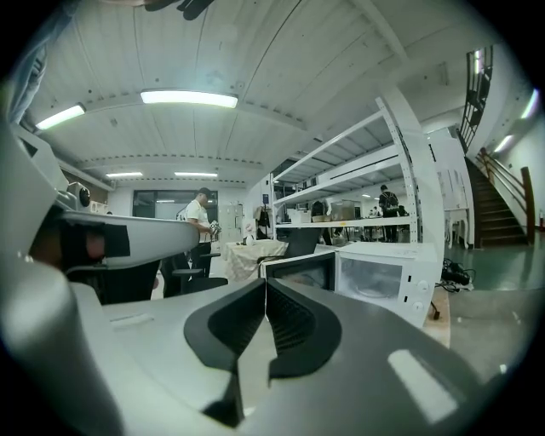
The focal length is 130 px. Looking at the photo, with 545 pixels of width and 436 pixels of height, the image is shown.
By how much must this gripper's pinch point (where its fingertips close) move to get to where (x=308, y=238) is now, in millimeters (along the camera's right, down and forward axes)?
(379, 171, 1124)

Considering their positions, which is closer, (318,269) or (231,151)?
(318,269)

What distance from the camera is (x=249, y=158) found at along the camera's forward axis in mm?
3371

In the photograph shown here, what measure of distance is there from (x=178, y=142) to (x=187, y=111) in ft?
3.174

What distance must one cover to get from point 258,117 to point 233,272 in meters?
2.245

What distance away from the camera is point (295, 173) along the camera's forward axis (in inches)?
78.90

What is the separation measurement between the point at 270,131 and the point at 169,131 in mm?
1973

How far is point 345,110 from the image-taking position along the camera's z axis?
4.635 feet

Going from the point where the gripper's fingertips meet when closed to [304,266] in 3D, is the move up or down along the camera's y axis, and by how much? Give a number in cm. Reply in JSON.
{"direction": "down", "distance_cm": 15.8}

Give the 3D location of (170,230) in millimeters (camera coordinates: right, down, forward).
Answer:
(-69, 10, 76)

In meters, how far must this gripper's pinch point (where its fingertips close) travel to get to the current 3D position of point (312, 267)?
0.476

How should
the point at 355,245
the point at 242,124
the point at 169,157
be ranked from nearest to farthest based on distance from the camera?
the point at 355,245, the point at 242,124, the point at 169,157

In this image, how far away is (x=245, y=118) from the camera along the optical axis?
6.255 feet

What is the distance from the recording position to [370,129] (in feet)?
2.858

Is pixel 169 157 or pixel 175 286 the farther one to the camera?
pixel 169 157

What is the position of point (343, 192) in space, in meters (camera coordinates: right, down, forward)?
(1.020, -0.328, 1.653)

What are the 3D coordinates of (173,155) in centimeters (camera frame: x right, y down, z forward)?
(-242.8, -149.3, 257.8)

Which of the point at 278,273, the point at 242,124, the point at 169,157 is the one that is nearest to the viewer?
the point at 278,273

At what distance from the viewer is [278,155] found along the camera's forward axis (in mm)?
3032

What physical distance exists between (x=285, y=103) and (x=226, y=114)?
978 mm

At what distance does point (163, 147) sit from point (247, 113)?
2.181 meters

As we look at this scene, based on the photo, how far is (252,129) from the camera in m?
2.191

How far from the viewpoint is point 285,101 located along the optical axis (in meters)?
1.584

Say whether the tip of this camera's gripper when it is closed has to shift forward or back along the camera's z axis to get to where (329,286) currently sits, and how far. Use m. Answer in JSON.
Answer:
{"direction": "forward", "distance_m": 0.426}

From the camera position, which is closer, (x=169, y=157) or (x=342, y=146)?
(x=342, y=146)

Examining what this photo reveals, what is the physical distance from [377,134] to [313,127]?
129.2cm

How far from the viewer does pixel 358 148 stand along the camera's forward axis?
123.3 cm
